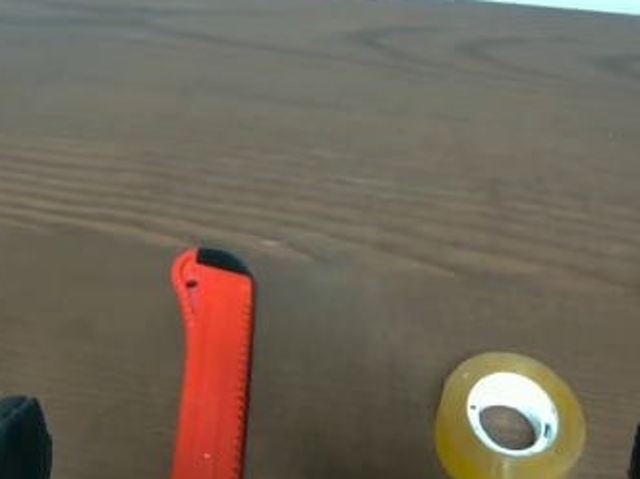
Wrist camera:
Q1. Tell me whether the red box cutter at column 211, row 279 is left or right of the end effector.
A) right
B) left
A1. B

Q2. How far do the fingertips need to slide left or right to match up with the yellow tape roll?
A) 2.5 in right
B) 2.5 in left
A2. A

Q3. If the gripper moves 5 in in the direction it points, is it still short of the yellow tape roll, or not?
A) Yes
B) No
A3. B

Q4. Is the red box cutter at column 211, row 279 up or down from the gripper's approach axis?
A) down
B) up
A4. A

